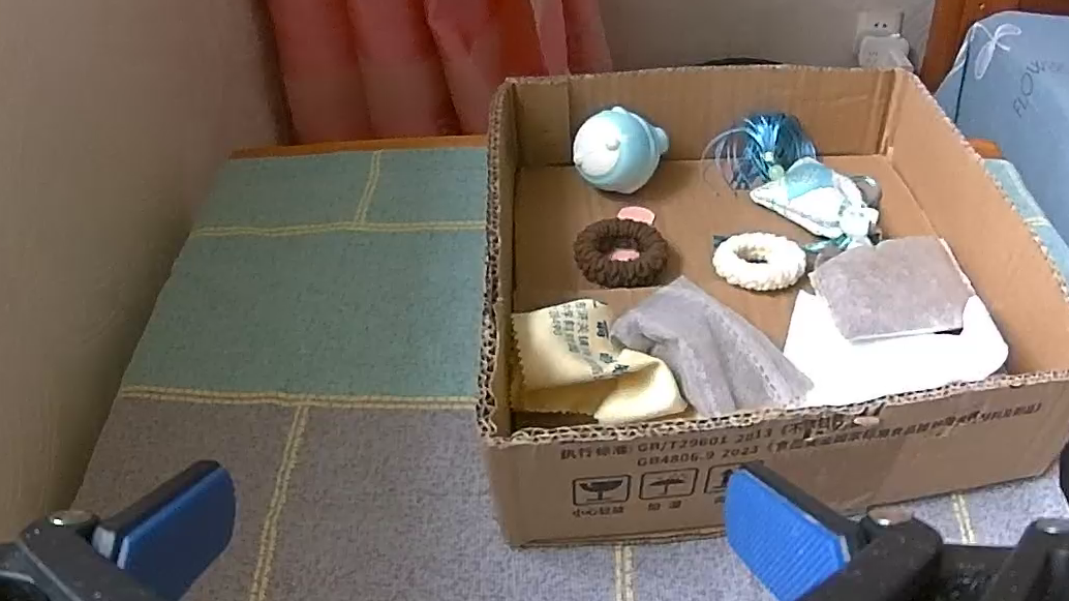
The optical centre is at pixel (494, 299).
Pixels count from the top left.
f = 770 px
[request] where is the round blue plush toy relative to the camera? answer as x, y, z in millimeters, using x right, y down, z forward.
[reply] (74, -73, 405)
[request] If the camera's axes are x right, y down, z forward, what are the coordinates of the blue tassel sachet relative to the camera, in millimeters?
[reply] (175, -54, 395)
